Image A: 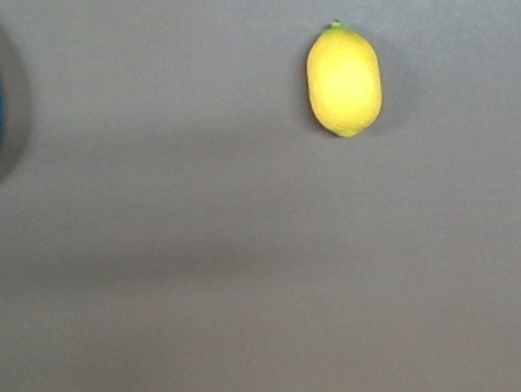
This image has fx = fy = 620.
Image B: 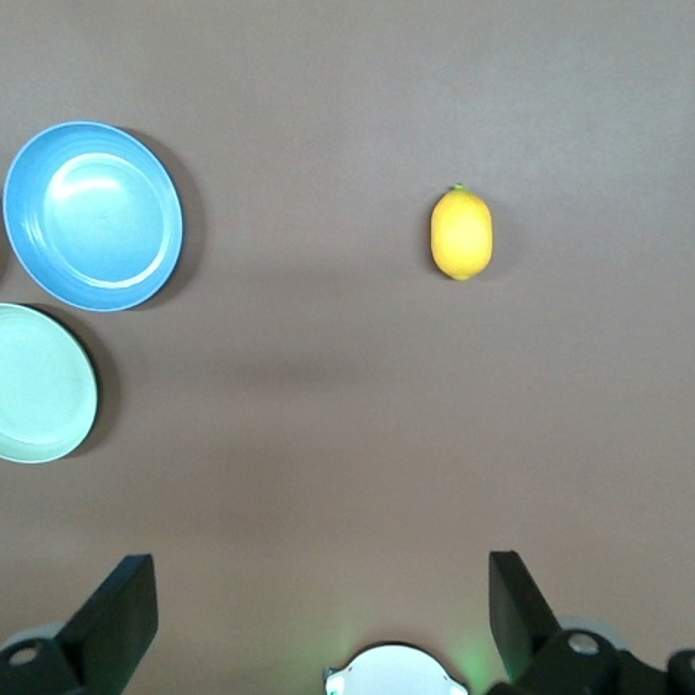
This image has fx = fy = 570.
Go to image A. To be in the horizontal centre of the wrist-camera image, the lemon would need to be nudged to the left.
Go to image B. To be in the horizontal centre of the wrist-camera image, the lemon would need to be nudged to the left.
